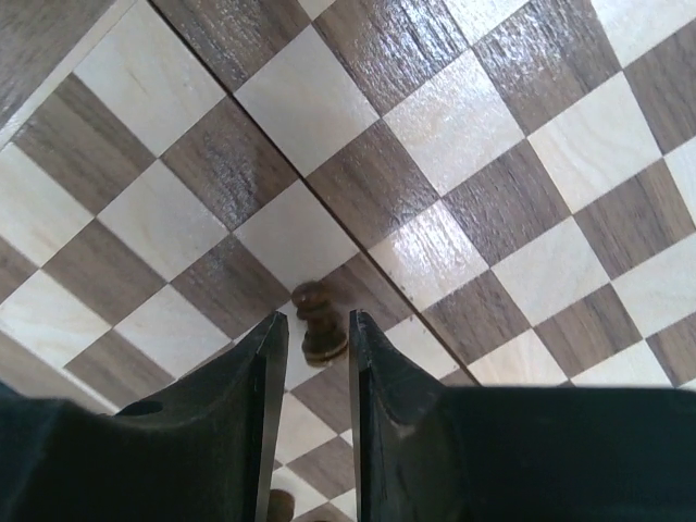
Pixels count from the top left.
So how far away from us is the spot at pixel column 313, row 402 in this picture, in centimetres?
18.3 centimetres

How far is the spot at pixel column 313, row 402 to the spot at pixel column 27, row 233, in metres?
0.115 metres

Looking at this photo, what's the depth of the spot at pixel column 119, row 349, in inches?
6.7 inches

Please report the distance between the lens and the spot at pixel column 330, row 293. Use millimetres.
159 millimetres

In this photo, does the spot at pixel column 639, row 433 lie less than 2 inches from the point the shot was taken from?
yes

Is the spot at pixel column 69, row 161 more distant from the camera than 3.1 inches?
yes

